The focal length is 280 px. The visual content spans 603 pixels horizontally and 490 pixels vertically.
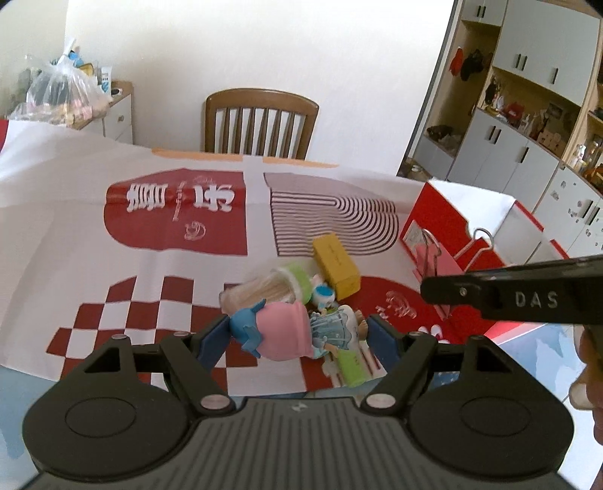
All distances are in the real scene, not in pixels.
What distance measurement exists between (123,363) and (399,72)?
4.478 feet

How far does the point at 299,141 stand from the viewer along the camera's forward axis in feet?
3.797

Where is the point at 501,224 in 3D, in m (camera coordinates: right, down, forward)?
(0.430, -0.055, 0.484)

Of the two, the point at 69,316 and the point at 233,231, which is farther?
the point at 233,231

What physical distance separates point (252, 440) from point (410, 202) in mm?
534

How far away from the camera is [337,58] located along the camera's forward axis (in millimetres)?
955

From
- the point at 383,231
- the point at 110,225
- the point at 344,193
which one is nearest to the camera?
the point at 110,225

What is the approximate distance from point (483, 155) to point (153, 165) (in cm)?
250.4

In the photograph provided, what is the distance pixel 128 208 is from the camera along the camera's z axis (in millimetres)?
349

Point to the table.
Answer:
(75, 234)

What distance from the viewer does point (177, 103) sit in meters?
0.956

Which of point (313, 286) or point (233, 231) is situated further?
point (233, 231)

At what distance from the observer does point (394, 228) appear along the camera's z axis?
442 mm

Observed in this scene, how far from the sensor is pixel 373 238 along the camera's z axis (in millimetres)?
410

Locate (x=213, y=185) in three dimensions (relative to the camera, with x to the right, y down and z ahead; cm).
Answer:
(-12.6, -9.7, 40.1)

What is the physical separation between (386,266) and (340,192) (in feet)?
0.563

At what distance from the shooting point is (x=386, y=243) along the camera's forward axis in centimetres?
41.0

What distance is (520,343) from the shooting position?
1.000 ft
